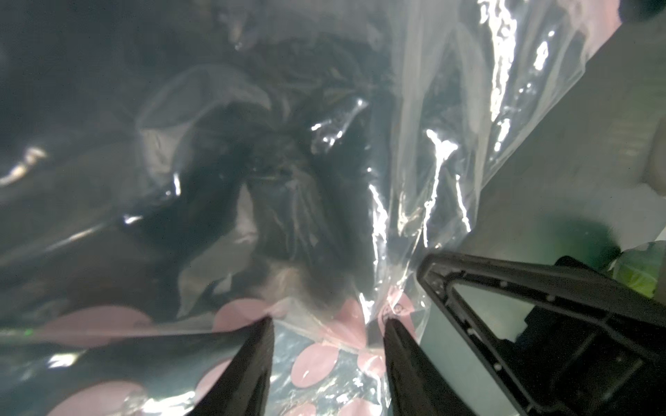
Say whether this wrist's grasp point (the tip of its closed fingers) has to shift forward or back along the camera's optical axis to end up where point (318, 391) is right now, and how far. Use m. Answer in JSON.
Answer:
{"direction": "forward", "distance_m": 0.024}

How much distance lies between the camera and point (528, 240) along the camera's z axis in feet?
0.57

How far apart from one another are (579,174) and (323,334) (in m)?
0.21

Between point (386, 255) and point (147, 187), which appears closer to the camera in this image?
point (147, 187)

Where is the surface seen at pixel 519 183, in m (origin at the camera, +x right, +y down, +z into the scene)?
(0.111, -0.010, 0.136)

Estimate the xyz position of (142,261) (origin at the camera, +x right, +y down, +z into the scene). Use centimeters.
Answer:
(-5.1, 1.5, 6.3)

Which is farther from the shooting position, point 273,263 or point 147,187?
point 273,263

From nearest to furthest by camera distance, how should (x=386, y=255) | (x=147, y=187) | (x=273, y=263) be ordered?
(x=147, y=187) → (x=273, y=263) → (x=386, y=255)

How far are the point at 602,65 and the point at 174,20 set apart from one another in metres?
0.20

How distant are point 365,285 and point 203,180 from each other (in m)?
0.07

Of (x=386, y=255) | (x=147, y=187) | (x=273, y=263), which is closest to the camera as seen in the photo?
(x=147, y=187)

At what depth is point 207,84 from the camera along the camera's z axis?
55 millimetres

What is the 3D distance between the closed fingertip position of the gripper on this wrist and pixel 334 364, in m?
0.04

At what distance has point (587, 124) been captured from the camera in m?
0.15

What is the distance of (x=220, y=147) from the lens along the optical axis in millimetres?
62

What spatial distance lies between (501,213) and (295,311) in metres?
0.13

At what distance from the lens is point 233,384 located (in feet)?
0.21

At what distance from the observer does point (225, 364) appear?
0.08 meters

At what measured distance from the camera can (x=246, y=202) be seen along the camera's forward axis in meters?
0.07

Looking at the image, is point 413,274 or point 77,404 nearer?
point 77,404

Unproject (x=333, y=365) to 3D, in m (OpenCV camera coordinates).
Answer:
(0.002, 0.078, 0.118)

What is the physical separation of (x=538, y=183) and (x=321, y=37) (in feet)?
0.54

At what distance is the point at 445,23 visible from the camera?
6.6 centimetres

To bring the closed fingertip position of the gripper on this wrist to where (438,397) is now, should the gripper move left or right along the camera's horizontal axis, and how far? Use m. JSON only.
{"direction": "right", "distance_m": 0.028}

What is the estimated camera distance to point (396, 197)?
0.09 meters

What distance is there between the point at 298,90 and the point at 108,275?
67 mm

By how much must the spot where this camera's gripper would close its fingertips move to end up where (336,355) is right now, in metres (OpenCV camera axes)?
(0.003, 0.021, 0.021)
